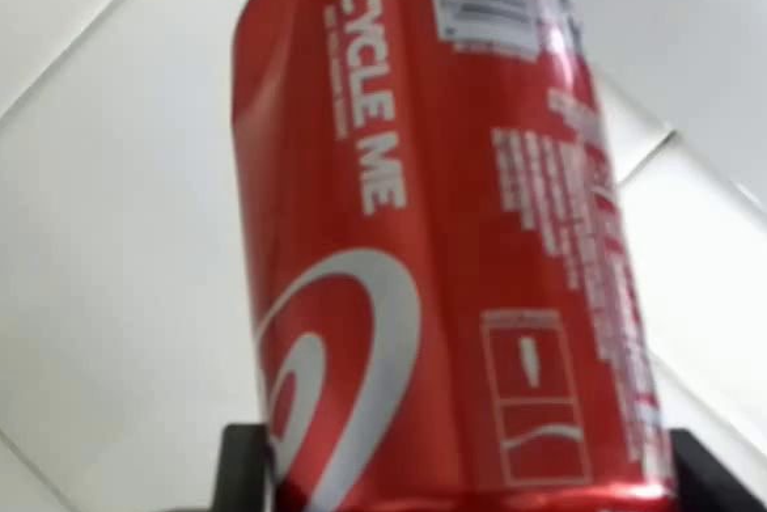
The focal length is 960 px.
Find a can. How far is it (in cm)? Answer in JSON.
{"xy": [475, 491], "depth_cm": 12.3}
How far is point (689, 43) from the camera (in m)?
0.375
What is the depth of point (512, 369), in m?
0.128
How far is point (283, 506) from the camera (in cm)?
13.5
